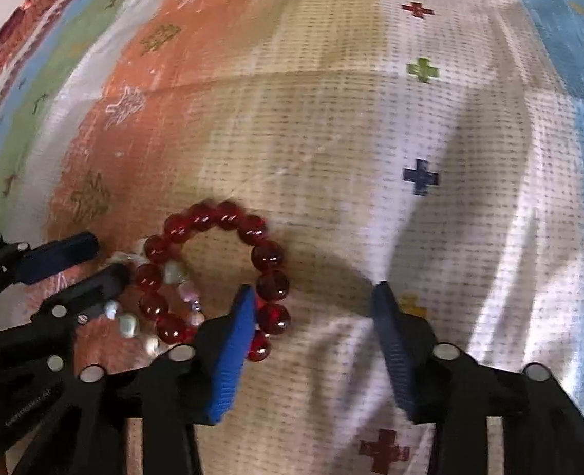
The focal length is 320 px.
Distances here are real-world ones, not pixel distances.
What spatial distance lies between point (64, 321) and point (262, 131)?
0.124 metres

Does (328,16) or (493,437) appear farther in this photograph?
(328,16)

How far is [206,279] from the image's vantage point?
132mm

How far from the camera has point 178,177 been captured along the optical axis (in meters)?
0.151

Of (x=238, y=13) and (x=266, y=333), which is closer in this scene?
(x=266, y=333)

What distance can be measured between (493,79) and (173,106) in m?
0.178

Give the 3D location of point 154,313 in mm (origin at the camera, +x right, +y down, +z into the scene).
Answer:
(-59, 33, 125)

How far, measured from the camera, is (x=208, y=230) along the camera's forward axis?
137mm

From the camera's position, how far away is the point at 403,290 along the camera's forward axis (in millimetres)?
111

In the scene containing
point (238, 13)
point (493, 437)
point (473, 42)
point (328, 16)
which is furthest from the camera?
point (238, 13)

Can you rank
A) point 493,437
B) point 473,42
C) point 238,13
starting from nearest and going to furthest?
point 493,437, point 473,42, point 238,13

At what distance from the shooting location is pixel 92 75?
0.207 meters

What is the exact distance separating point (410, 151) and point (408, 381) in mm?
93

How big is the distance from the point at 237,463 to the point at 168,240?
104 millimetres

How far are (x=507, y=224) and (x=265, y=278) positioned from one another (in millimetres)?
99

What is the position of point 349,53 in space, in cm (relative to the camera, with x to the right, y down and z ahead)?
(2.8, -9.6, 14.4)

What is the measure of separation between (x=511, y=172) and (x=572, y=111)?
0.062 m

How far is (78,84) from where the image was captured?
0.209 metres

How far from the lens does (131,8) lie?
0.231 m

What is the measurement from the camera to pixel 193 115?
15.9 cm

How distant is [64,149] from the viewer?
0.186 m

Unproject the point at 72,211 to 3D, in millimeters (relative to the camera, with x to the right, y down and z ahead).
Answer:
(-142, -14, 168)

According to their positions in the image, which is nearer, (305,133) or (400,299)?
(400,299)
